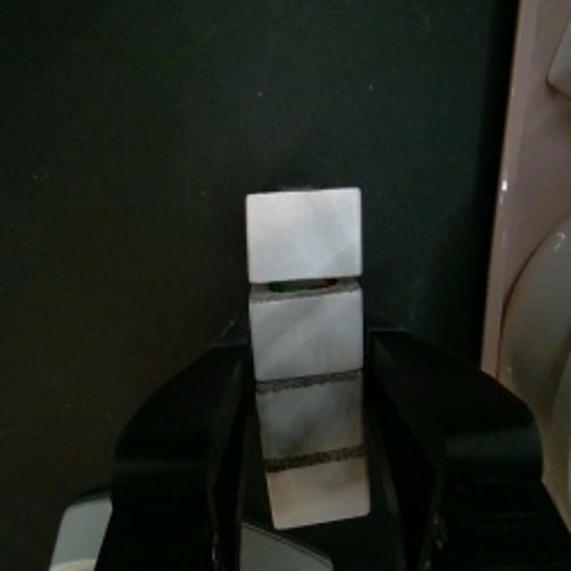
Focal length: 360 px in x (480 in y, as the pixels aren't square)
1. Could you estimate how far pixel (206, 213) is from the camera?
0.158 m.
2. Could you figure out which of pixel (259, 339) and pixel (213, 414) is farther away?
Pixel (259, 339).
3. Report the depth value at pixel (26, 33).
0.146 m.
